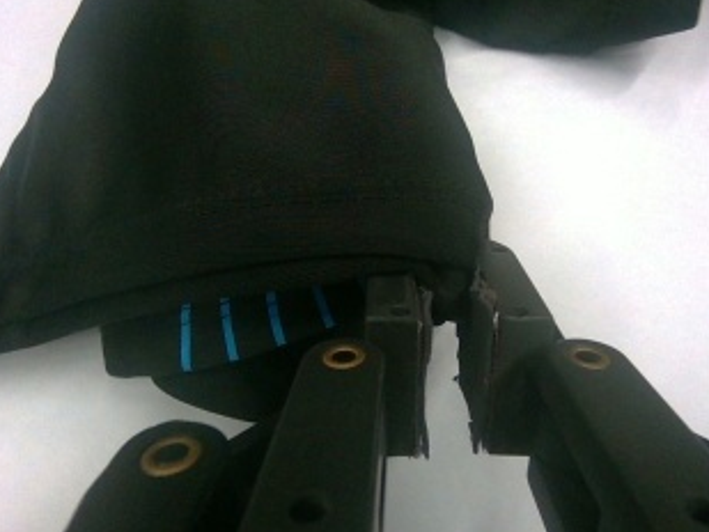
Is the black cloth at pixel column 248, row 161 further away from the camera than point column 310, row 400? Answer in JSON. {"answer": true}
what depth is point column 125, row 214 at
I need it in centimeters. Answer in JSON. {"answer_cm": 10.4}
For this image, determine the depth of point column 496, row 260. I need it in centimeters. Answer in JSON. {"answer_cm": 9.3}
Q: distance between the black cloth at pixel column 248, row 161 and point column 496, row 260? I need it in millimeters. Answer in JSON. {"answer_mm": 51}
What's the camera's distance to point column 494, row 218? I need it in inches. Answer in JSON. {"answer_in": 5.9}
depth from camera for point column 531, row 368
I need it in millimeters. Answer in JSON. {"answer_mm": 73}
